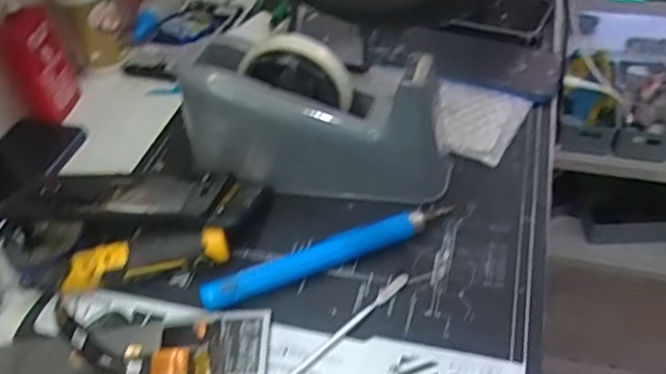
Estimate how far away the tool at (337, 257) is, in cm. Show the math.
Edges: (200, 301), (452, 208)
Actual size parallel to the image plane ≈ 18.7 cm
Size in the image = √((452 − 200)² + (301 − 208)²) = 269 px
Focal length ≈ 610 px
Distance from the camera = focal length × actual size ÷ size in the image = 610 × 18.7 ÷ 269 = 42.4 cm
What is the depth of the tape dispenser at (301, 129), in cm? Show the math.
Edges: (187, 137), (437, 127)
Actual size parallel to the image plane ≈ 18.9 cm
Size in the image = √((437 − 187)² + (137 − 127)²) = 250 px
Distance from the camera = focal length × actual size ÷ size in the image = 610 × 18.9 ÷ 250 = 46.1 cm
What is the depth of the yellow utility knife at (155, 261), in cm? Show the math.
Edges: (60, 283), (229, 247)
Actual size parallel to the image plane ≈ 12.1 cm
Size in the image = √((229 − 60)² + (283 − 247)²) = 173 px
Distance from the camera = focal length × actual size ÷ size in the image = 610 × 12.1 ÷ 173 = 42.7 cm
